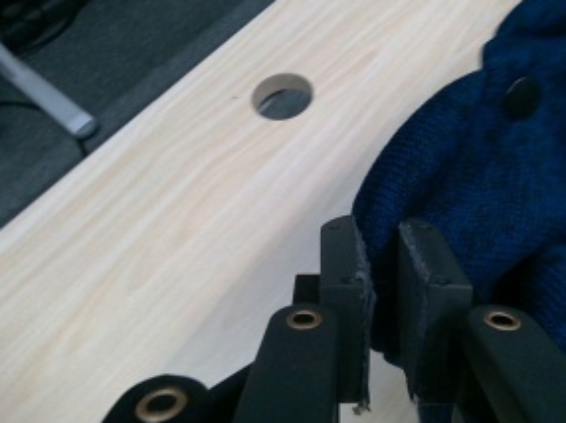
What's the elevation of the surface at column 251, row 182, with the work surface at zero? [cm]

0.0 centimetres

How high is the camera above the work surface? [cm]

25.7 centimetres

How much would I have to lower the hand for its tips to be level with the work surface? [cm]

15.2 centimetres

